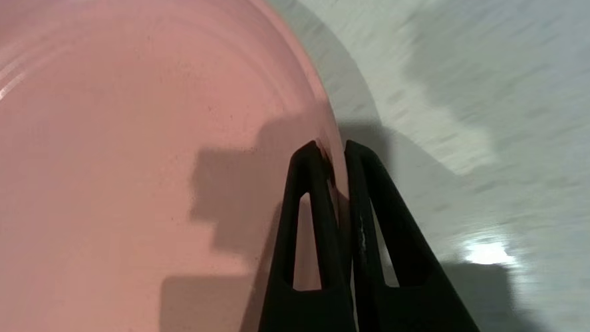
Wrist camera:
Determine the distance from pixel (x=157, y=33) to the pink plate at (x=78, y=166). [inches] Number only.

2.3

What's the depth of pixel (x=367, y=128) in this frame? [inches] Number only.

6.0

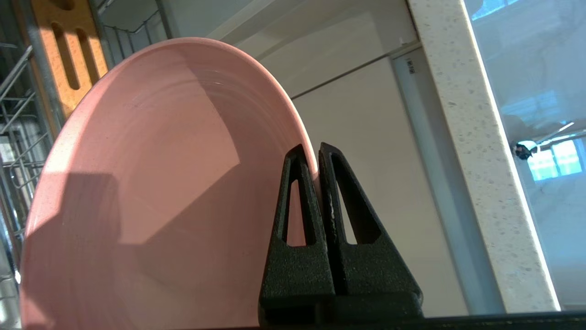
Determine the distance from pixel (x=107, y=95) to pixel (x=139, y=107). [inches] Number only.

0.7

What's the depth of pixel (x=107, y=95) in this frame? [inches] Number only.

6.5

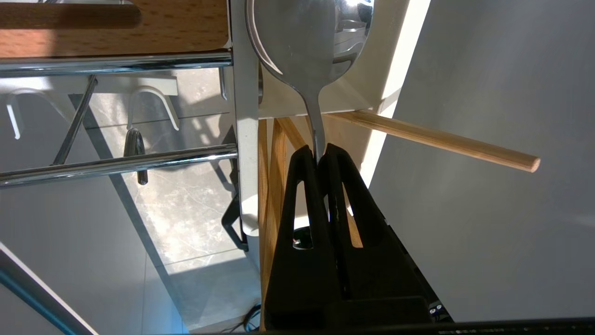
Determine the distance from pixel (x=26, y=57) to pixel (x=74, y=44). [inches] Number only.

0.6

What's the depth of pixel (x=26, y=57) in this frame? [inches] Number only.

3.9

